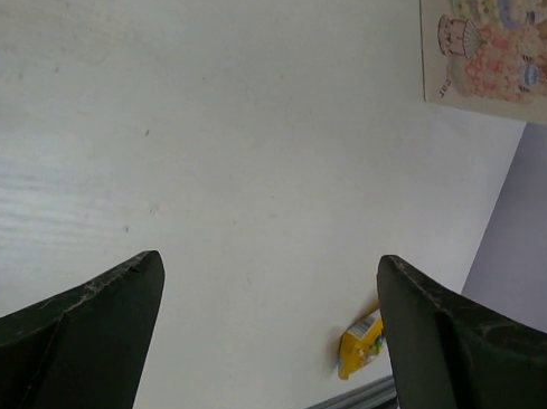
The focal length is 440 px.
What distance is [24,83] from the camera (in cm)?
19.0

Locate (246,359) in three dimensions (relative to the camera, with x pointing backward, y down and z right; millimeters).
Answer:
(-369, 131, -23)

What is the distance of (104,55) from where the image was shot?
8.28 inches

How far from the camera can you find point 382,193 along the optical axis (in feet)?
1.450

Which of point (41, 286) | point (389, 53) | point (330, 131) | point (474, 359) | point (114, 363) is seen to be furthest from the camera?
point (389, 53)

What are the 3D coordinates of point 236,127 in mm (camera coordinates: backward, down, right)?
(-282, -49, -23)

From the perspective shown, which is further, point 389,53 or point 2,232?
point 389,53

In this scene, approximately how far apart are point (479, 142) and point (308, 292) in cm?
34.7

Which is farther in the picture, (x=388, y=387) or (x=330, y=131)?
(x=388, y=387)

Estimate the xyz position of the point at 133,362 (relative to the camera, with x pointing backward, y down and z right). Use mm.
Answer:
(-123, 45, -39)

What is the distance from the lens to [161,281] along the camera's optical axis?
0.152 m

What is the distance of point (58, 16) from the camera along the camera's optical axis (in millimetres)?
192

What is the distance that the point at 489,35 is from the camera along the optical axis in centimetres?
35.6

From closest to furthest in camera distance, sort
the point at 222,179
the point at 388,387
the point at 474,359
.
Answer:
the point at 474,359 < the point at 222,179 < the point at 388,387

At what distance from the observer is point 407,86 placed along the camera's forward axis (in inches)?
16.21

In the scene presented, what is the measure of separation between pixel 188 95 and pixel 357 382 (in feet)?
1.473

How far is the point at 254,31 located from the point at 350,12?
0.312 ft

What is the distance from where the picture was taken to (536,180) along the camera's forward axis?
745mm

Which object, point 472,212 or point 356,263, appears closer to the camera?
point 356,263

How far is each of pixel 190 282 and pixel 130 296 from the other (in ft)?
0.586

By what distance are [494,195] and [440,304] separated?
69.7cm

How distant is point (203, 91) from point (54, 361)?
0.650ft

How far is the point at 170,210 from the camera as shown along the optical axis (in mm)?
266
